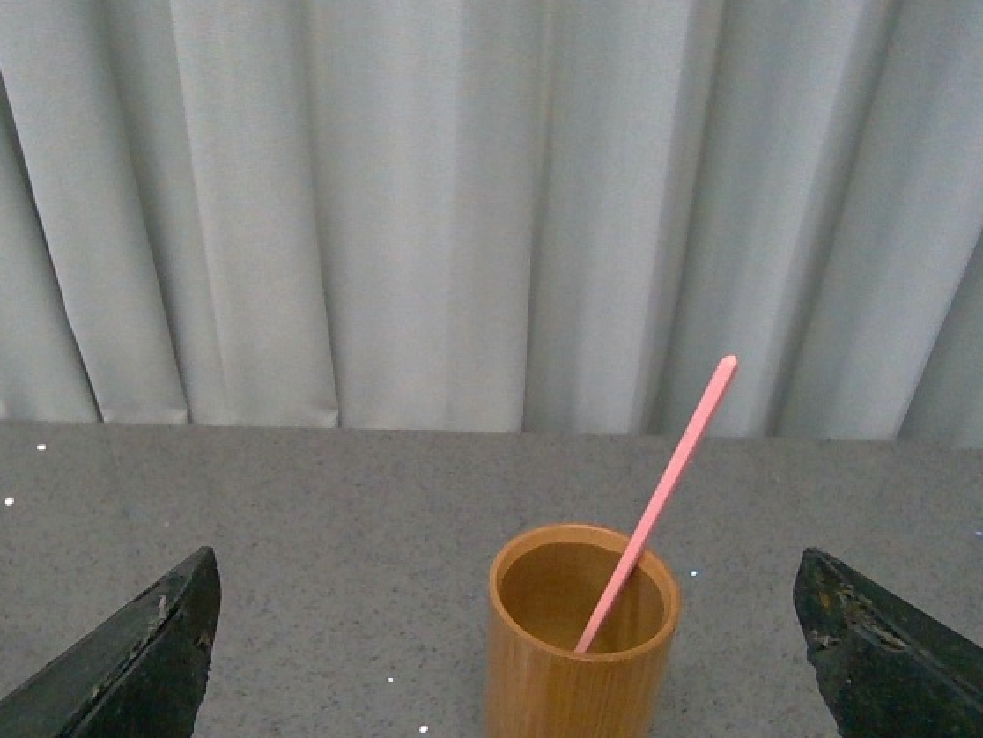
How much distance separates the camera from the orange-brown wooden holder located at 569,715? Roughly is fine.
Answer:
Estimated at 295 millimetres.
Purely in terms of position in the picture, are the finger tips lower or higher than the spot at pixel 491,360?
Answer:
The finger tips are lower in the picture.
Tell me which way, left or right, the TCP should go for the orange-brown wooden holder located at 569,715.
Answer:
Right for the orange-brown wooden holder located at 569,715.
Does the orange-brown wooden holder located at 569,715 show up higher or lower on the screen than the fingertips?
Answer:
The orange-brown wooden holder located at 569,715 is lower in the photo.
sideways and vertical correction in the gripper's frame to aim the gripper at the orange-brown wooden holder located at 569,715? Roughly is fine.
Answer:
Shift 48 millimetres to the right and 190 millimetres down.
